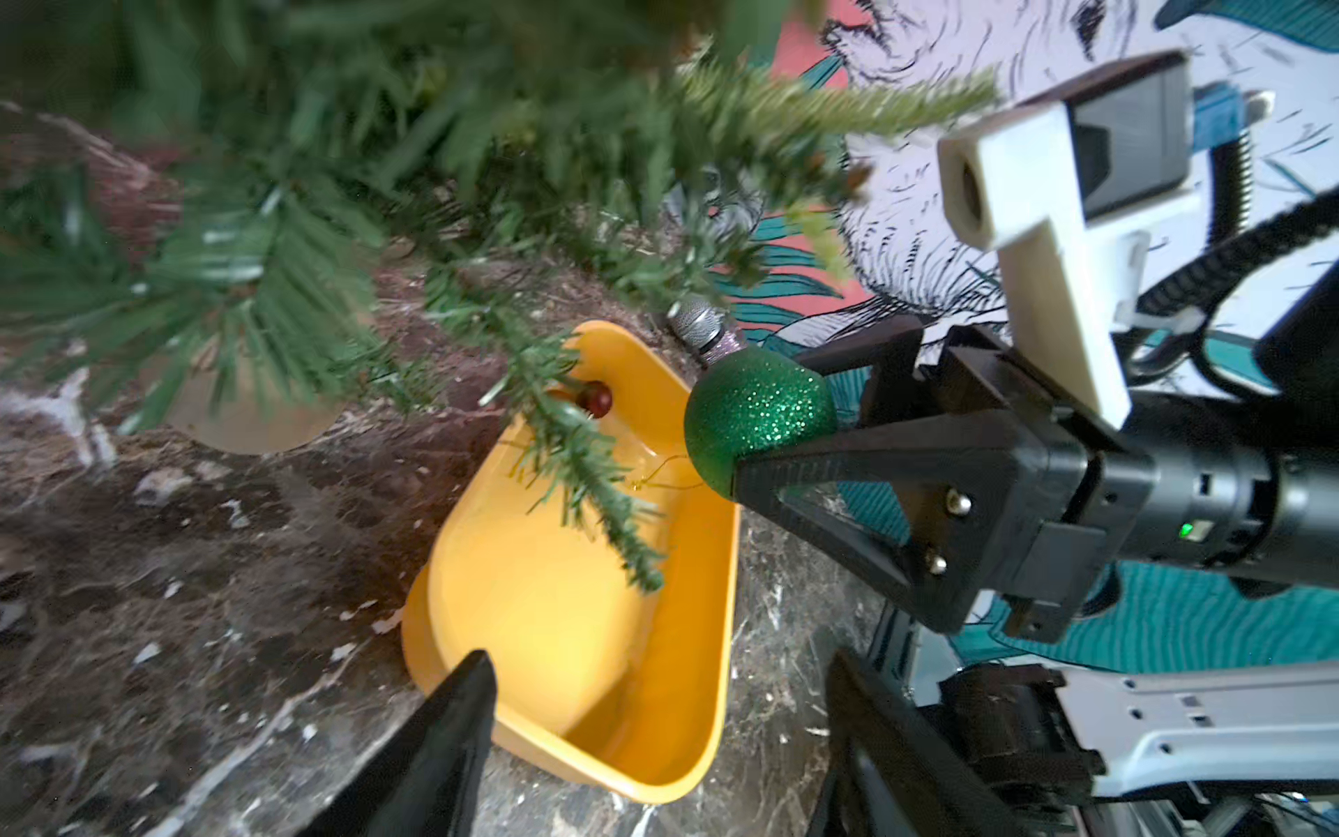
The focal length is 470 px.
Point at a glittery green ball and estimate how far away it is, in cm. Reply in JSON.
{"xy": [760, 405], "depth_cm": 14.5}
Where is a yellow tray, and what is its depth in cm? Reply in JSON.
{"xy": [611, 660], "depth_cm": 28.2}
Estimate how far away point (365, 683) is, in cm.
20.1
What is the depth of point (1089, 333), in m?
0.116
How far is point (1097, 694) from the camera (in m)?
0.312
